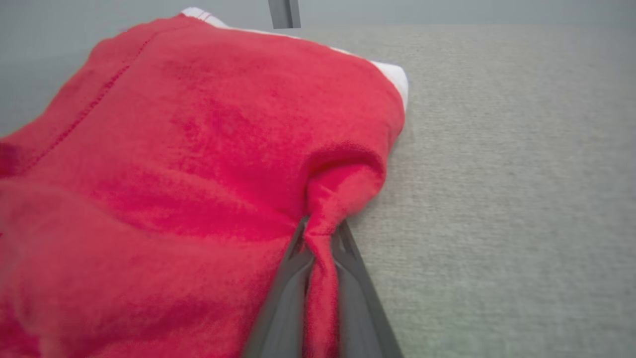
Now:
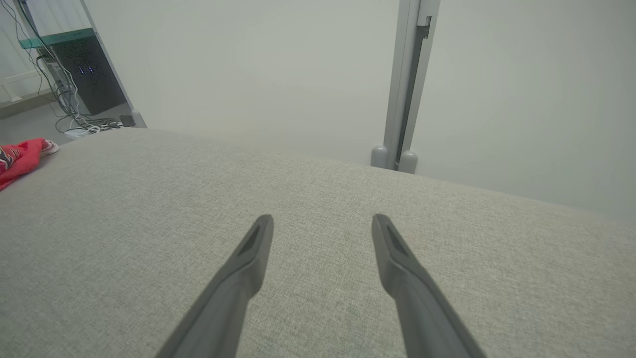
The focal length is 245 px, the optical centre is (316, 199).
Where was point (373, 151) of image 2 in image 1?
hidden
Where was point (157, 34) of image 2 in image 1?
out of view
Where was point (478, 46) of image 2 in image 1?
out of view
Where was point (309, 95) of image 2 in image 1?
out of view
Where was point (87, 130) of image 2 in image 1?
out of view
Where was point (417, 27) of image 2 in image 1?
out of view
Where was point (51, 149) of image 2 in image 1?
out of view
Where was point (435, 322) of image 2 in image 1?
on the gripper
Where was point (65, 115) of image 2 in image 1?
out of view
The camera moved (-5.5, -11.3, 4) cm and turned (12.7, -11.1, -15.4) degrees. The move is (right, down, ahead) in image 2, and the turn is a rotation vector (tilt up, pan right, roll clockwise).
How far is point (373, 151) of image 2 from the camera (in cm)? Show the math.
Match in image 1: hidden, so can't triangulate
Depth ~ 62.7 cm
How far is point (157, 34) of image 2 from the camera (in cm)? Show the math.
Match in image 1: out of view, so can't triangulate
Depth ~ 69.6 cm
